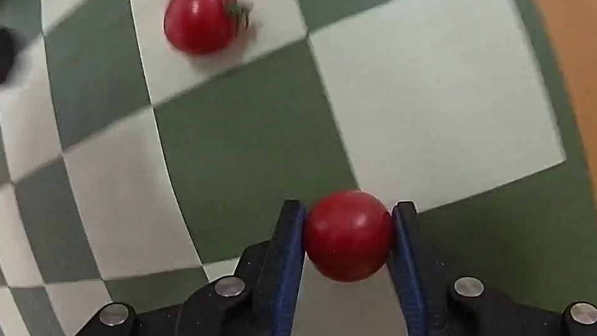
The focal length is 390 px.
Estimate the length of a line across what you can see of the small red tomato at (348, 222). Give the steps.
Actual size ~ 2.8 cm
Edge pixels: (348, 190), (348, 281)
Apparent size = 281 - 190 = 91 px
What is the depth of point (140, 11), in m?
0.165
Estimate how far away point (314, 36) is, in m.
0.147
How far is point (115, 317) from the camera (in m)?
0.062
